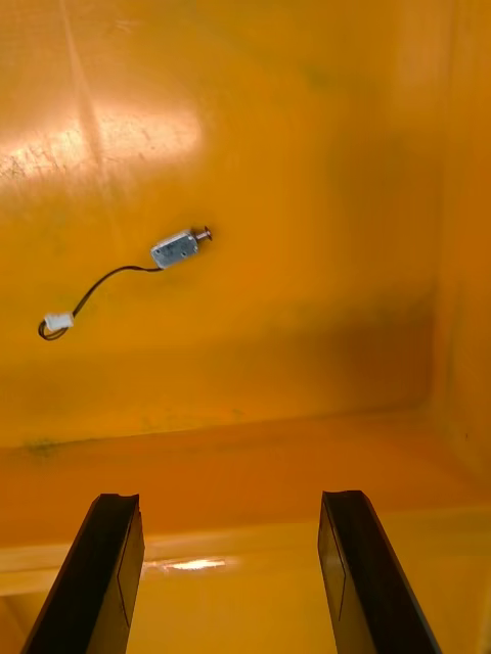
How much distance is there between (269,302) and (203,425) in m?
0.084

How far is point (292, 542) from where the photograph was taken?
17.6 centimetres

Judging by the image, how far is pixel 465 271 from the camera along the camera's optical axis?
0.177 meters

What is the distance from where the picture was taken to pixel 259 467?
0.667ft

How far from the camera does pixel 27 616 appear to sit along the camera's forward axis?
0.302 m

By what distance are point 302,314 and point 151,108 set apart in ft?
0.380

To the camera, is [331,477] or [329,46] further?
[331,477]

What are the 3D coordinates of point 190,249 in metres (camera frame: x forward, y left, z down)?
(0.179, 0.020, -0.030)

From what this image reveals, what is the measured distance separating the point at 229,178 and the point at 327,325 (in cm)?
8.7

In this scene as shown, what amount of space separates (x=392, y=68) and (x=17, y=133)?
15.9cm

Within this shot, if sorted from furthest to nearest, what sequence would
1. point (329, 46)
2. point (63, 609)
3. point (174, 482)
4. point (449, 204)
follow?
1. point (174, 482)
2. point (449, 204)
3. point (329, 46)
4. point (63, 609)

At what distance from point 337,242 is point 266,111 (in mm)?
66

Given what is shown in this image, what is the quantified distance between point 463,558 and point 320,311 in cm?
13.0

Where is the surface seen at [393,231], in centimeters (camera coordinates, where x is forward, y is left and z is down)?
(18.7, -7.4, -4.0)

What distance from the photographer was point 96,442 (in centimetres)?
23.5

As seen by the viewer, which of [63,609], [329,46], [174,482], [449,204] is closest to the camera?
[63,609]

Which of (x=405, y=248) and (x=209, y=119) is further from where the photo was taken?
(x=405, y=248)

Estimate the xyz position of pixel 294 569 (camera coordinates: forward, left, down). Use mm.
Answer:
(183, -27, 116)

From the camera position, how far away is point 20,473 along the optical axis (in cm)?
22.5

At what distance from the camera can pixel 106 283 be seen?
0.198m

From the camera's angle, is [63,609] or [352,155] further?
[352,155]

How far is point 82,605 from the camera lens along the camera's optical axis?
0.071m

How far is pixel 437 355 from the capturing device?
0.211m
